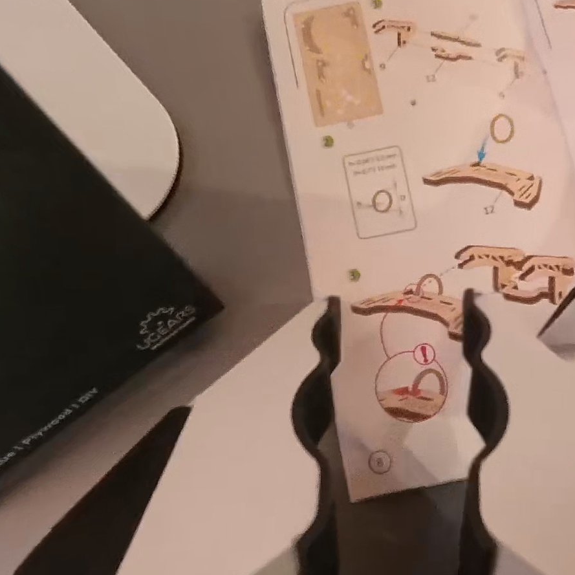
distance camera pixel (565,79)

163 mm

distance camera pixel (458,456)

133 mm

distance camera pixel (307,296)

158 mm

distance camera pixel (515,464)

72 mm

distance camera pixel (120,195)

115 mm

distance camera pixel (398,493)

133 mm

